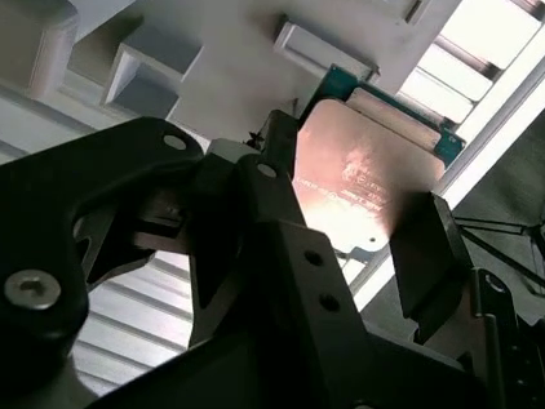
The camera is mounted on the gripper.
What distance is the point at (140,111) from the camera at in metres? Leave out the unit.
0.278
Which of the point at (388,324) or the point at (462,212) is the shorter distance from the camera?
point at (462,212)
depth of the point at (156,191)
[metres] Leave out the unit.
0.103
